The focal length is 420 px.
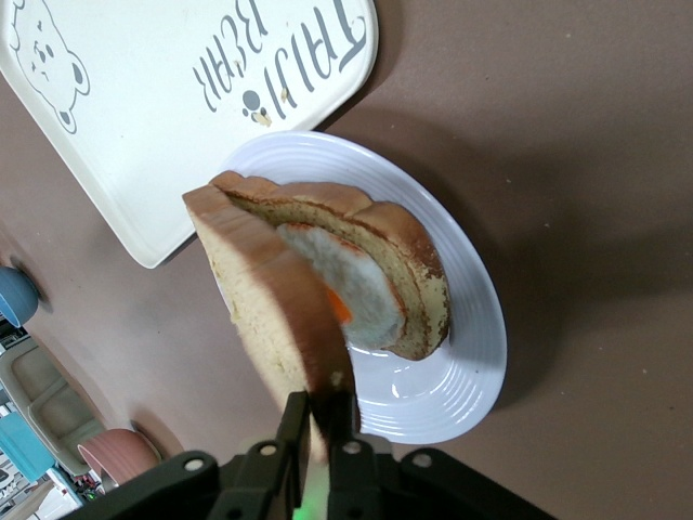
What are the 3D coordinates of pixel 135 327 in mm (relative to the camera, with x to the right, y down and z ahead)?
(-306, 95, 598)

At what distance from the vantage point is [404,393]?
10.76 inches

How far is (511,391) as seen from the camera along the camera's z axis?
0.256m

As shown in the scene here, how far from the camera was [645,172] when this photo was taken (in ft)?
0.537

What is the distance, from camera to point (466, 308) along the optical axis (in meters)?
0.206

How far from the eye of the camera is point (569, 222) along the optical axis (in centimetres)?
18.9

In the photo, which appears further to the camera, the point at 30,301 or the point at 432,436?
the point at 30,301

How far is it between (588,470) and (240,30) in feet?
1.091

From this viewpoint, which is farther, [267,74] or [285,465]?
[267,74]

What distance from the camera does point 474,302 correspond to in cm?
20.1

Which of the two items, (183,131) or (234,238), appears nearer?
(234,238)

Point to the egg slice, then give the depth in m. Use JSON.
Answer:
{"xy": [379, 282], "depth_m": 0.202}

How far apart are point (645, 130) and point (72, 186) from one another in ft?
1.815

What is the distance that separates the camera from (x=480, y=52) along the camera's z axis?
177 millimetres

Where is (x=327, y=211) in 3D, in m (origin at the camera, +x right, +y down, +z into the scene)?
(-0.010, -0.024, 0.202)

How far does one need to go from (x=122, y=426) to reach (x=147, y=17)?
1020mm

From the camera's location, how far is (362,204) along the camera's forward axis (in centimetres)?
20.2

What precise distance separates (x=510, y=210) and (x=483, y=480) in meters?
0.137
